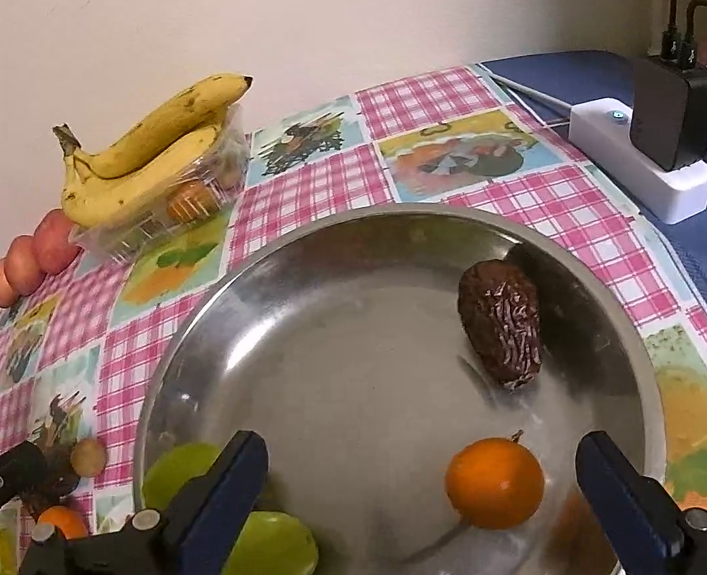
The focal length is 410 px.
Question: Next: depth of the surface at (393, 139) minus depth of the surface at (589, 110). Roughly is fine.
Answer: 4 inches

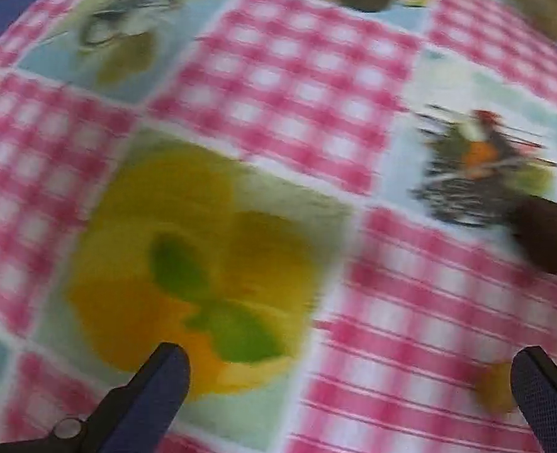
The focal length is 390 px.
Question: Next: depth of the surface at (360, 264) minus depth of the surface at (96, 421).
A. 4 inches B. 8 inches C. 3 inches D. 6 inches
Answer: A.

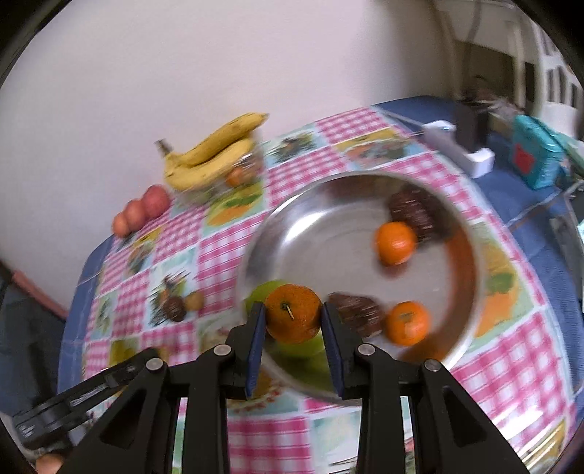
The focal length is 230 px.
Question: Next: depth of the surface at (135, 173) minus depth of the surface at (321, 267).
A. 5 inches B. 1 inch C. 9 inches D. 2 inches
Answer: C.

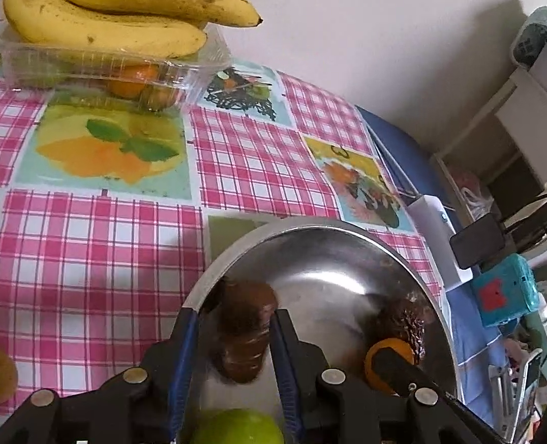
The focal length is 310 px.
Question: Next: depth of the surface at (303, 71) minus depth of the surface at (328, 407).
A. 39 inches B. 13 inches C. 8 inches D. 23 inches
Answer: B.

